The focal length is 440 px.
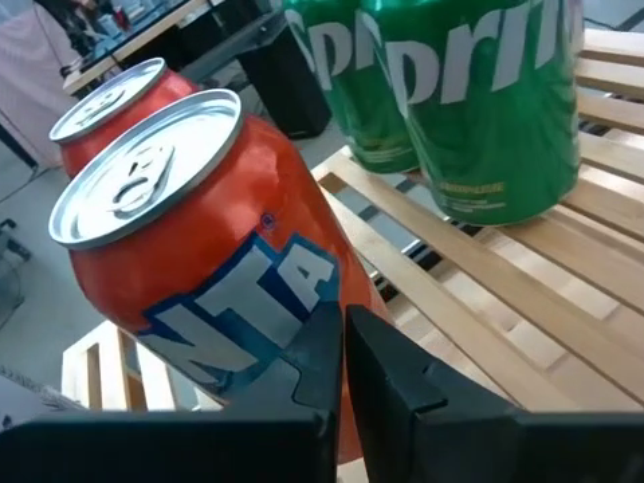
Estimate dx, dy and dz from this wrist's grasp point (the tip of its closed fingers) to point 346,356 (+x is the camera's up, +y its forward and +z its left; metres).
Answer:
(-0.004, -0.017, 0.000)

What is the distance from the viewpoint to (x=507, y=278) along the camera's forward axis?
0.182 metres

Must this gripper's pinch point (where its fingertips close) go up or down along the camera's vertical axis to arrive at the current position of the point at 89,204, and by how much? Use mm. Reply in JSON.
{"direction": "up", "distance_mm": 30}

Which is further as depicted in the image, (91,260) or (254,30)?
(254,30)

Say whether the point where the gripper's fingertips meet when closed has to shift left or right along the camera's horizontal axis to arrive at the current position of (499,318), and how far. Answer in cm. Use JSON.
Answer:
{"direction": "right", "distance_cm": 6.6}

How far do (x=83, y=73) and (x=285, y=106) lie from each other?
1077 mm

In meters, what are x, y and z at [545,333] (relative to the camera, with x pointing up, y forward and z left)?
(-0.034, 0.162, -0.082)

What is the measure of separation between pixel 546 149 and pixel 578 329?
0.067m

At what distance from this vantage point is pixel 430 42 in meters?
0.139

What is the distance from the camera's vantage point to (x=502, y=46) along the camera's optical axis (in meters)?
0.136

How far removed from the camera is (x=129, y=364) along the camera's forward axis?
0.255 meters

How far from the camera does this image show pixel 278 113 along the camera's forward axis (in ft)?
7.720

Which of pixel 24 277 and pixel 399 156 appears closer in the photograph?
pixel 399 156

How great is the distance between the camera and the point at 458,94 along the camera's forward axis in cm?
14.9

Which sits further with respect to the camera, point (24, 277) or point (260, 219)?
point (24, 277)

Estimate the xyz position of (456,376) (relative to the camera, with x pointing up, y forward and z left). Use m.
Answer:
(-0.021, 0.068, -0.021)

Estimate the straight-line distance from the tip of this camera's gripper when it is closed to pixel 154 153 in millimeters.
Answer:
66

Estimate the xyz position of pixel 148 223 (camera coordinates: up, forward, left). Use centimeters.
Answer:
(0.4, 9.5, 3.9)

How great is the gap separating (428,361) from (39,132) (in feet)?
15.200

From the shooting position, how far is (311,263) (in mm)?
112

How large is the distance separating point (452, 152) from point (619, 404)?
10.1 cm

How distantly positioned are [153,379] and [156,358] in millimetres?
14

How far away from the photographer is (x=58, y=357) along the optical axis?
2053 millimetres

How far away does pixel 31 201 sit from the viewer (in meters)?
3.790

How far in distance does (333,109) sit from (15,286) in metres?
3.296

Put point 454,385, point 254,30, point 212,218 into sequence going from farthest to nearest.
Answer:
point 254,30
point 212,218
point 454,385

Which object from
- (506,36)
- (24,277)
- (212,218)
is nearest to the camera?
(212,218)
